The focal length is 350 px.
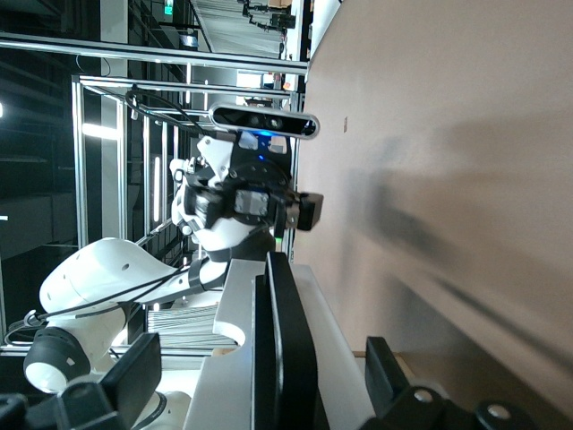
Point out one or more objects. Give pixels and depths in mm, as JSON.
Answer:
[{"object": "handle", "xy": [286, 357], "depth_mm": 131}]

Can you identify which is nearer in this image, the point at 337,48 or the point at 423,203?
the point at 423,203

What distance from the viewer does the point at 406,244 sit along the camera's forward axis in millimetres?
382

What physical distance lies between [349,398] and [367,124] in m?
0.466

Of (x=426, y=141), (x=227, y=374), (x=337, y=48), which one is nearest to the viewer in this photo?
(x=227, y=374)

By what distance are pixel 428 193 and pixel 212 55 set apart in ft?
3.604

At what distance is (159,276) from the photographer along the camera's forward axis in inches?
20.55

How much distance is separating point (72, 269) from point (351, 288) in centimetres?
43.8

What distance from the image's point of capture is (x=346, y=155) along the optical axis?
0.661 m

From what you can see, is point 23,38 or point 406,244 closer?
point 406,244

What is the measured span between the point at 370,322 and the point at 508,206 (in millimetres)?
299

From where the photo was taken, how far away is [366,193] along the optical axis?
1.745 feet

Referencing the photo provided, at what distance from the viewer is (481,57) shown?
0.879ft

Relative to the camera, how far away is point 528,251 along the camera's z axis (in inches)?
8.30

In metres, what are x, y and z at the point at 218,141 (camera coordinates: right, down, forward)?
(-0.077, -0.082, 0.384)

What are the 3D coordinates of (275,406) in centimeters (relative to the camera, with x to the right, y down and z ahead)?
(-0.5, 7.1, 12.9)

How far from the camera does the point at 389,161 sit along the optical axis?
17.60 inches

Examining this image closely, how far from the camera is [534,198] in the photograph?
0.207 m
